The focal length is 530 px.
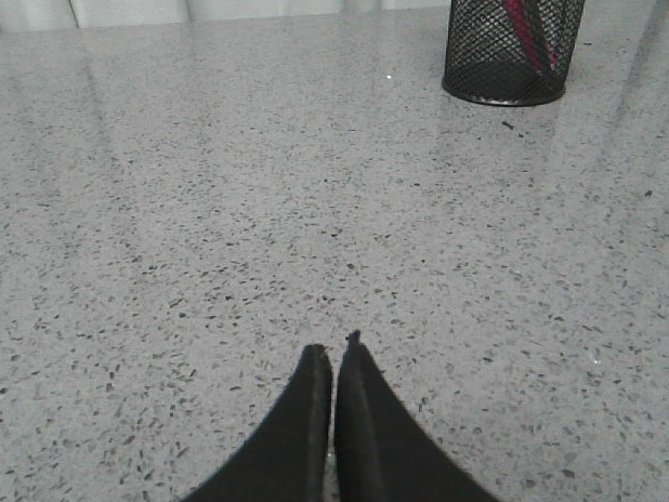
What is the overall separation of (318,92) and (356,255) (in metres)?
0.192

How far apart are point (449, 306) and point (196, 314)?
0.303ft

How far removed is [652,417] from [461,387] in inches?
2.10

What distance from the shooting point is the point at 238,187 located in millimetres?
270

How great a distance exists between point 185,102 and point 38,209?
0.142m

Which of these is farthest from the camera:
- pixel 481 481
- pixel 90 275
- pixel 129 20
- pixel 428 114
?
pixel 129 20

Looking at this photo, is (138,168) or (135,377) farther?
(138,168)

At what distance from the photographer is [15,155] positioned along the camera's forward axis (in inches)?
12.08

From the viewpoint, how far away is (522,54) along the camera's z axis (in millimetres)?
326

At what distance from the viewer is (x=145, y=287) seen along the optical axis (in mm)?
209

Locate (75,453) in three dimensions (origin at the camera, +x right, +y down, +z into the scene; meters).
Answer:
(-0.073, 0.057, 0.154)

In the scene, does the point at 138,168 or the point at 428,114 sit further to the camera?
the point at 428,114

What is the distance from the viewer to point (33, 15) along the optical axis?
0.526 m

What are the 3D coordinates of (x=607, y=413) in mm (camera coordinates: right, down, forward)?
(79, 47, 158)

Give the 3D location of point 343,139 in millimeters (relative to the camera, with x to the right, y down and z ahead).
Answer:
(5, -66, 311)

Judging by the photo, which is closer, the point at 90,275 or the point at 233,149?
the point at 90,275

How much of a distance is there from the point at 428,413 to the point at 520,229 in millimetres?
106

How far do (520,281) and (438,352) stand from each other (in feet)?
0.165

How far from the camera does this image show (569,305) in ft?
0.637

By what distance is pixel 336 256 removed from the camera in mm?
221

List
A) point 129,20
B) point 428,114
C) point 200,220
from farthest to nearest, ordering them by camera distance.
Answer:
point 129,20 → point 428,114 → point 200,220

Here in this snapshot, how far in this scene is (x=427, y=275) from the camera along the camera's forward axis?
210mm

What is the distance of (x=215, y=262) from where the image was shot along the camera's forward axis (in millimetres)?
221
